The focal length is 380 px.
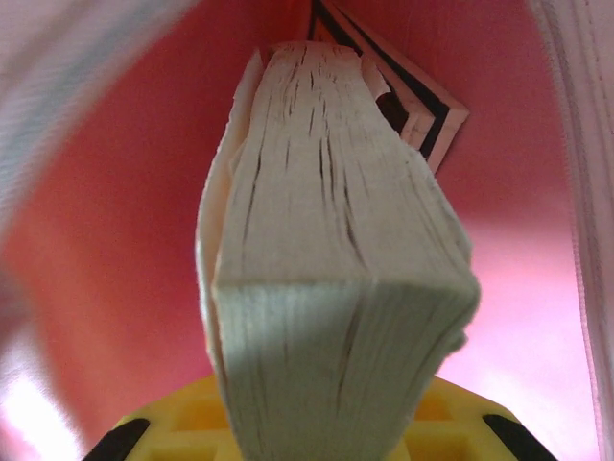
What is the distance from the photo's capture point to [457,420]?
0.199 ft

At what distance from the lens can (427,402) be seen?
0.217 feet

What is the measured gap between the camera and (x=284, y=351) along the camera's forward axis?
49mm

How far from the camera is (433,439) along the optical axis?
57 millimetres

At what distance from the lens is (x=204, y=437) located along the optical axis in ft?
0.190

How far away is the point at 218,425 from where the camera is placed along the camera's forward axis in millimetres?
63

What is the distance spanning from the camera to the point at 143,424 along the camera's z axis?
0.201 feet

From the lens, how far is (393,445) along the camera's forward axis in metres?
0.057

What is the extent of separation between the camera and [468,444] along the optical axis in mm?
55
